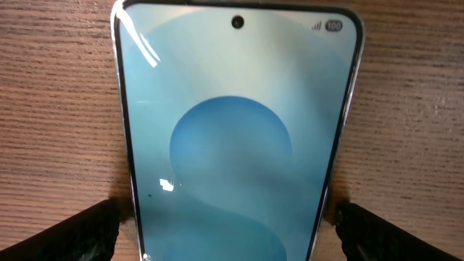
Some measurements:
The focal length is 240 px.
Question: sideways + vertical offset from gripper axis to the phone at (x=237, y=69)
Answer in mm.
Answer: right by 2mm, then up by 56mm

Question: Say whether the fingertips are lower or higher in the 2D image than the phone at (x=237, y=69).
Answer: lower

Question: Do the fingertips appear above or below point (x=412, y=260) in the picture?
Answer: above

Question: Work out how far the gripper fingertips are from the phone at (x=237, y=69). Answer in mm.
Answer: approx. 57mm

